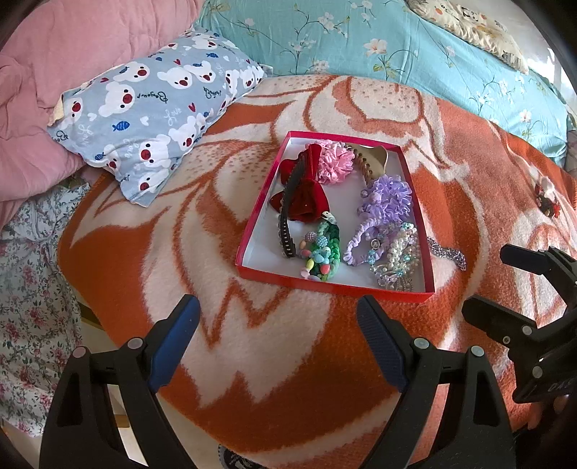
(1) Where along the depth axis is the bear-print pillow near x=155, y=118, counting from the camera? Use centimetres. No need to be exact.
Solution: 32 cm
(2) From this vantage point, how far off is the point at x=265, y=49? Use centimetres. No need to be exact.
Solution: 50 cm
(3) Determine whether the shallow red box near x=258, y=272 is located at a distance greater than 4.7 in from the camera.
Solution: yes
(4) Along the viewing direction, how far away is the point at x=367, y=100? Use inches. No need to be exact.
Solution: 18 in
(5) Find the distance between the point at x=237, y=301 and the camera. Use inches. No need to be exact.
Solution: 9 in
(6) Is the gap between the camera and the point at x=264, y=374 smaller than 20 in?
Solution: yes
